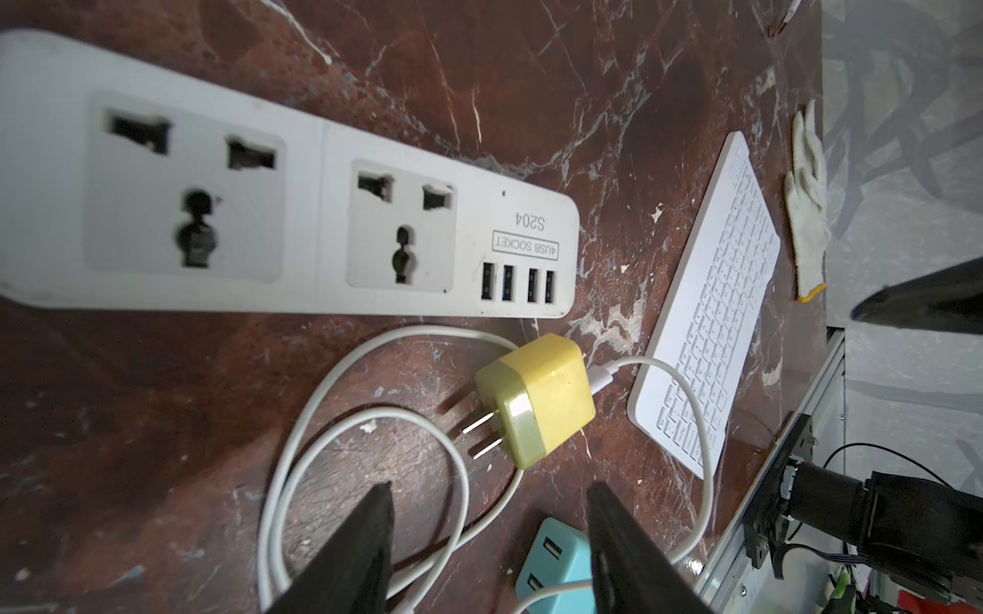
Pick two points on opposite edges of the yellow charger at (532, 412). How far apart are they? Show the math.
Real size ≈ 4.4 cm
Endpoints: (502, 357), (553, 449)
Size in pixels = √((553 - 502)² + (449 - 357)²) = 105 px
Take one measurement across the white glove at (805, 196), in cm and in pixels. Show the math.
Real size ≈ 20.6 cm
Endpoints: (801, 113), (812, 298)
Size in pixels = √((812 - 801)² + (298 - 113)²) = 185 px
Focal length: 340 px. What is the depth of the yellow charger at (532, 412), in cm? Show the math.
Distance = focal length × real size / size in pixels = 340 × 4.4 / 105 = 14.2 cm
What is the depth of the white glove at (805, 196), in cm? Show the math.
Distance = focal length × real size / size in pixels = 340 × 20.6 / 185 = 37.9 cm
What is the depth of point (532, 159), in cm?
17.1
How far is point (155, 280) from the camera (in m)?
0.074
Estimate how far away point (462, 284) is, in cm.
11.8
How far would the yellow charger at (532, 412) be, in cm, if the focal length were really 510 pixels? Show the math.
Distance = focal length × real size / size in pixels = 510 × 4.4 / 105 = 21.4 cm
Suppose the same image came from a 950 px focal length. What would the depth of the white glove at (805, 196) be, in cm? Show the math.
Distance = focal length × real size / size in pixels = 950 × 20.6 / 185 = 105.8 cm
